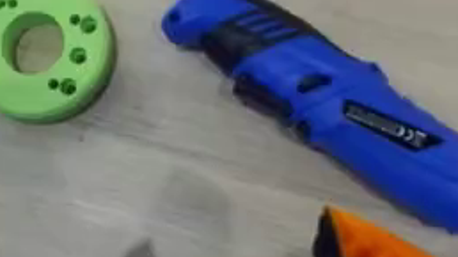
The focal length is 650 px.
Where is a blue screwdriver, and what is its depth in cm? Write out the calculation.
Pixel: (304, 82)
Edge pixels: (334, 156), (386, 79)
Apparent size = √((386 − 334)² + (156 − 79)²) = 93 px
True size ≈ 4.7 cm
Distance from the camera = focal length × true size / apparent size = 650 × 4.7 / 93 = 32.8 cm
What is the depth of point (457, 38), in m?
0.368
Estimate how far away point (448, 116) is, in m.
0.364
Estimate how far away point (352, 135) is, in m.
0.331
